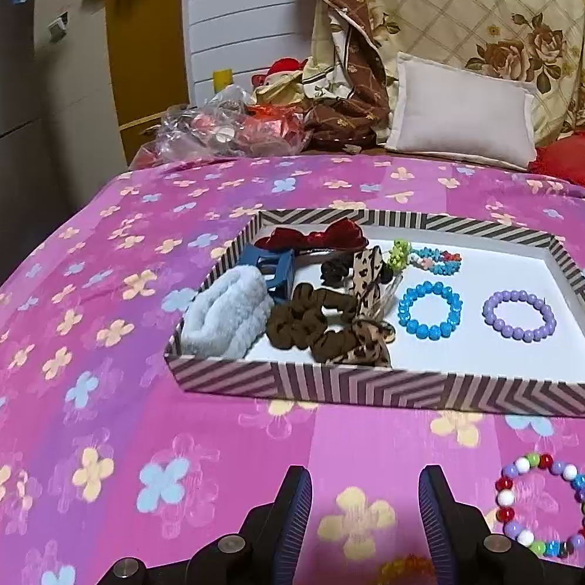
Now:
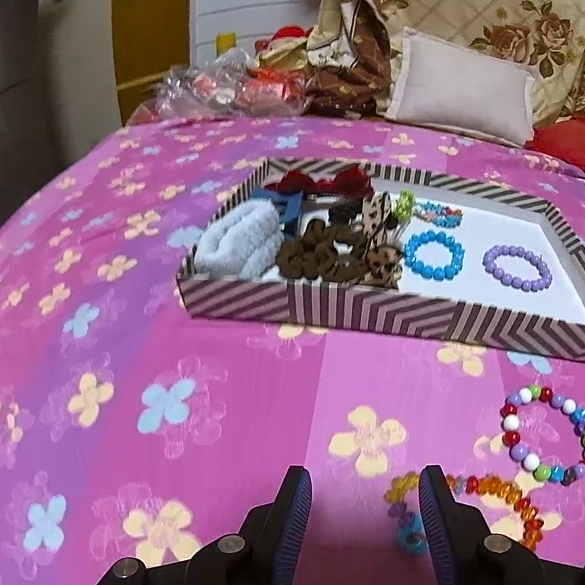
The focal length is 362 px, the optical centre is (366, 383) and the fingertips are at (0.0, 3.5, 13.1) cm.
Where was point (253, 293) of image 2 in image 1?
[239, 373]
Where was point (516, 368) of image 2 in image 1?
[514, 433]
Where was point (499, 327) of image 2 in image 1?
[495, 394]
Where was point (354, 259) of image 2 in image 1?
[345, 324]
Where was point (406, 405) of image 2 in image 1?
[396, 484]
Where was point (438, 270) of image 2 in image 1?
[433, 328]
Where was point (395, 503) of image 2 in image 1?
out of view
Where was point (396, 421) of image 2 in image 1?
[386, 502]
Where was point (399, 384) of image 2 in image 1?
[389, 462]
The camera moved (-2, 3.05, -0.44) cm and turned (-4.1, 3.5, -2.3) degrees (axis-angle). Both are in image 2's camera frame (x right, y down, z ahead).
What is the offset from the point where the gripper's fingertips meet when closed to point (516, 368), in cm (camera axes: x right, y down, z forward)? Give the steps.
Same point in image 1: (514, 433)
Lens distortion: too large to triangulate
Estimated depth ≈ 23.1 cm
Right of the camera ≈ 10.1 cm
Down from the camera ≈ -1.0 cm
From the fingertips = (right, down, depth) - fingertips = (10.1, -1.0, 23.1) - (0.0, 3.5, 13.1) = (10.1, -4.5, 10.0) cm
Is that point where the fingertips would close? no
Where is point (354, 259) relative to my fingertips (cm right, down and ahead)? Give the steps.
Same point in image 1: (345, 324)
Lens distortion: too large to triangulate
Estimated depth ≈ 25.8 cm
Right of the camera ≈ -0.9 cm
Down from the camera ≈ -9.2 cm
From the fingertips = (right, down, depth) - fingertips = (-0.9, -9.2, 25.8) - (0.0, 3.5, 13.1) = (-0.9, -12.7, 12.7) cm
Is that point where the fingertips would close? no
